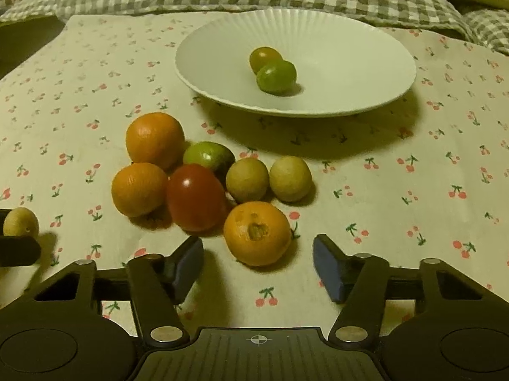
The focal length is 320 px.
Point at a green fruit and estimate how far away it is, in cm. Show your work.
Position in the image: (276, 77)
Edge pixels: (256, 77), (296, 77)
Size in pixels = 296 - 256 = 40 px
True size ≈ 3.4 cm
Distance from the camera = focal length · true size / size in pixels = 320 · 3.4 / 40 = 27.2 cm
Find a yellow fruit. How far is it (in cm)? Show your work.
Position in the image: (258, 235)
Edge pixels: (247, 202), (268, 265)
Size in pixels = √((268 - 247)² + (265 - 202)²) = 66 px
True size ≈ 3.4 cm
Distance from the camera = focal length · true size / size in pixels = 320 · 3.4 / 66 = 16.5 cm
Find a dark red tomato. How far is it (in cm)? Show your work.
Position in the image: (194, 195)
Edge pixels: (166, 198), (225, 198)
Size in pixels = 225 - 166 = 59 px
True size ≈ 3.3 cm
Distance from the camera = focal length · true size / size in pixels = 320 · 3.3 / 59 = 17.9 cm
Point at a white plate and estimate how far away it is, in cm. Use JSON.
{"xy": [352, 68], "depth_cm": 28.6}
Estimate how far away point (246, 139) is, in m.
0.235
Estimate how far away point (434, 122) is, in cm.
24.6
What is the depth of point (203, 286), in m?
0.153
